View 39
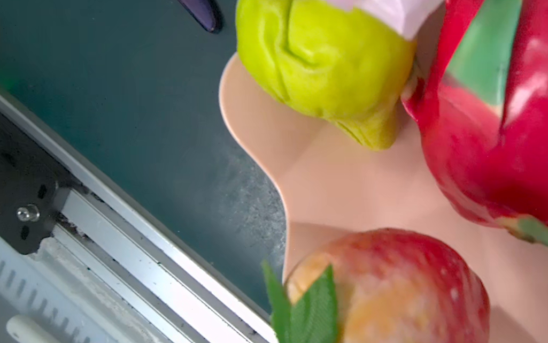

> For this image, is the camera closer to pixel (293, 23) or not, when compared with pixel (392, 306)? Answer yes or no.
No.
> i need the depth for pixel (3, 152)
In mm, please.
321 mm.
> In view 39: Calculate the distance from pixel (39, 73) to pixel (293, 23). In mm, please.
261 mm.
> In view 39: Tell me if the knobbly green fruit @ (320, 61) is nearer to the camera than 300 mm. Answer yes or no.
Yes.
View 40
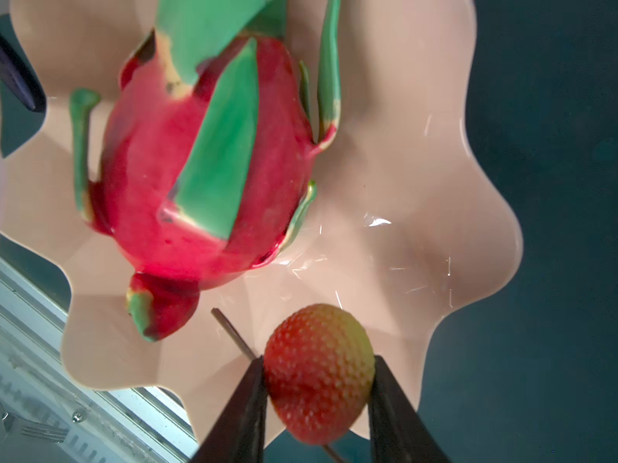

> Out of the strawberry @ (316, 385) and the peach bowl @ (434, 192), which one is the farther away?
The peach bowl.
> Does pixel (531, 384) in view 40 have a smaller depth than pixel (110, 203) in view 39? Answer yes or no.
Yes.
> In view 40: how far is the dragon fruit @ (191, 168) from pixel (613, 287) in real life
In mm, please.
254 mm.
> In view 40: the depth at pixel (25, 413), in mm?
265 mm.
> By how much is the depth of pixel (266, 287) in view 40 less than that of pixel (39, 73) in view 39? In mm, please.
131 mm.
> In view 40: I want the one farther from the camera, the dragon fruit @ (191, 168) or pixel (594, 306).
Pixel (594, 306).
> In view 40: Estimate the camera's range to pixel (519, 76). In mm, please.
151 mm.
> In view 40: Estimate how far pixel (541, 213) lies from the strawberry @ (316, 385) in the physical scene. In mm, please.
178 mm.
